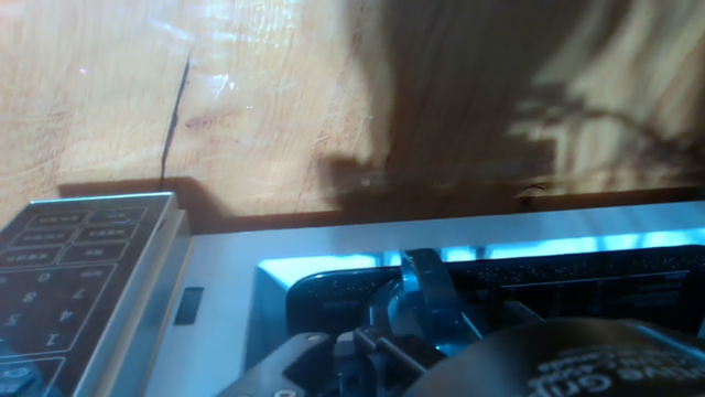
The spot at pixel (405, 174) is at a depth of 324 millimetres.
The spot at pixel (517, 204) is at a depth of 347 millimetres.
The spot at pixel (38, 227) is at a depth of 247 millimetres.
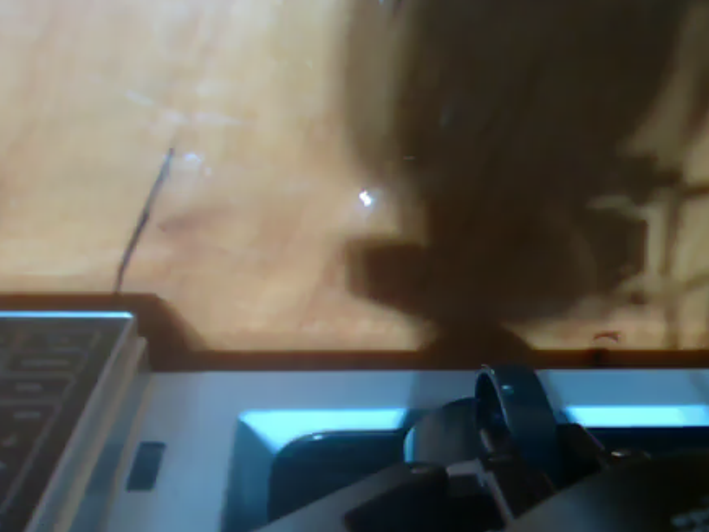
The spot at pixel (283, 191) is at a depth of 320 millimetres.
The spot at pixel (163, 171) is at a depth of 312 millimetres.
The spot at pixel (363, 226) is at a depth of 331 millimetres.
